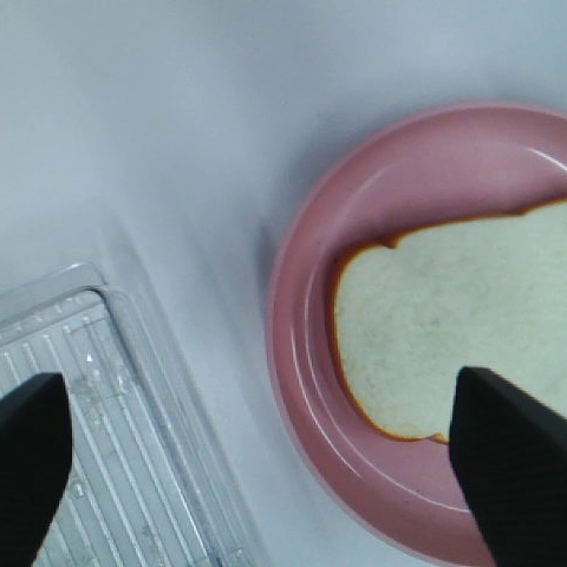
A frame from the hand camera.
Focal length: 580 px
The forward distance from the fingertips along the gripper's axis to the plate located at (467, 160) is 18 centimetres.
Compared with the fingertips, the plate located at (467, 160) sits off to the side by 10 centimetres right.
